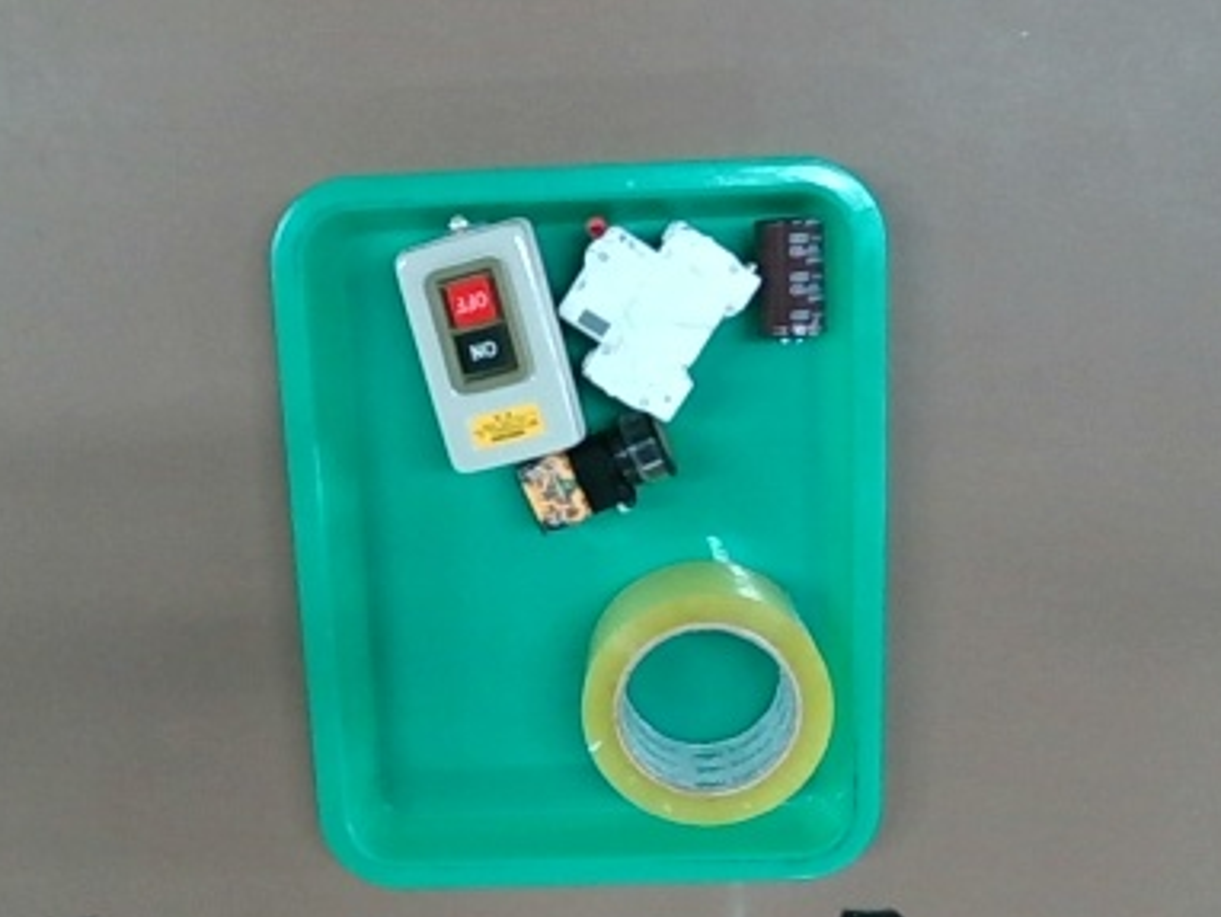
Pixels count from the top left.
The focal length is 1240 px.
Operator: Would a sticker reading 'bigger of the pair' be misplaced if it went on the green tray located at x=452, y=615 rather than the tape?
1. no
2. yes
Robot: 1
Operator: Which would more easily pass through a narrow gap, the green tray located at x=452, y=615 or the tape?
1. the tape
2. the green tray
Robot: 1
